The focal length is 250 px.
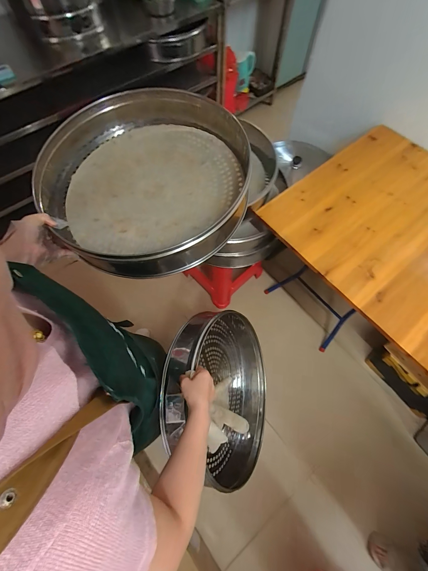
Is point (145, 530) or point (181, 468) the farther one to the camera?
point (181, 468)

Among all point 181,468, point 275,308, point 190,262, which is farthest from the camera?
point 275,308

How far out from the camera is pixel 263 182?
39.87 inches

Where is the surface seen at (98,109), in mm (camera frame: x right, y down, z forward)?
(-326, -496, 693)

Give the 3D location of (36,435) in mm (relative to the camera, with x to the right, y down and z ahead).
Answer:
(-129, 109, 179)

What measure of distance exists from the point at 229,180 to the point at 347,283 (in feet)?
1.621

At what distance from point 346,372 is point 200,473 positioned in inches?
50.52

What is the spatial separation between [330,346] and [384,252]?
0.782 m

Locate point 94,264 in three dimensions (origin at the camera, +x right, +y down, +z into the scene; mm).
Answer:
(-287, -49, 590)

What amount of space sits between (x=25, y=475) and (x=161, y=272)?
0.439m

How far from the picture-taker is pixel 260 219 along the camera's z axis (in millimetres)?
913

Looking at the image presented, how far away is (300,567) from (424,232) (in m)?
1.533

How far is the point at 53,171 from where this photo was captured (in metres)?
0.689

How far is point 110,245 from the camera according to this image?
61.6 cm

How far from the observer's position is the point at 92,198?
66.7 centimetres

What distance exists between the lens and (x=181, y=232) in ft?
2.016

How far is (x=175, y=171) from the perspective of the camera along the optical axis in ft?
2.292

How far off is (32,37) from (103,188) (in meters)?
1.249

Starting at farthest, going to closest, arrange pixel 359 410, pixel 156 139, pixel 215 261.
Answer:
pixel 359 410, pixel 215 261, pixel 156 139

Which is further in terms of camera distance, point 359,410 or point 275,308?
point 275,308

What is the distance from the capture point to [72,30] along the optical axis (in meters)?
1.233

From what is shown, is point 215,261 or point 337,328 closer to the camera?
point 215,261

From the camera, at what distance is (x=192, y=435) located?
43.9cm
